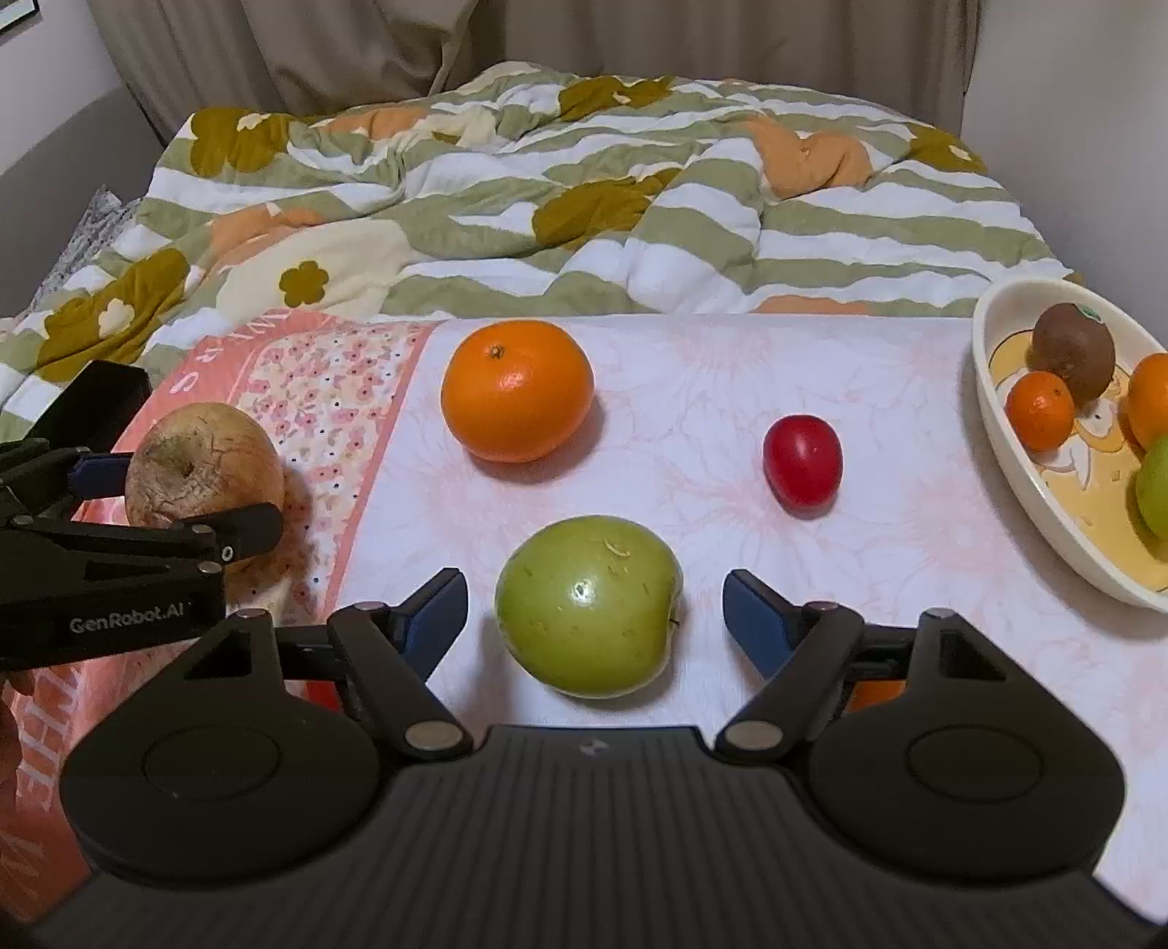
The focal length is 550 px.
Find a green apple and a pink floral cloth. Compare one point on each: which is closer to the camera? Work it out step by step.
Green apple: pixel (588, 631), depth: about 11.5 cm
Pink floral cloth: pixel (320, 394), depth: about 25.0 cm
Compare the depths: 11.5 < 25.0
Answer: green apple
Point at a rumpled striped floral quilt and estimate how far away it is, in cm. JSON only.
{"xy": [584, 182], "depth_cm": 69.2}
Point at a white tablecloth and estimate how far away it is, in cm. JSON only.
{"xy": [730, 364], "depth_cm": 23.8}
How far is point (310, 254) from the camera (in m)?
0.60
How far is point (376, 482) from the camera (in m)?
0.22
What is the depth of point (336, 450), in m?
0.23
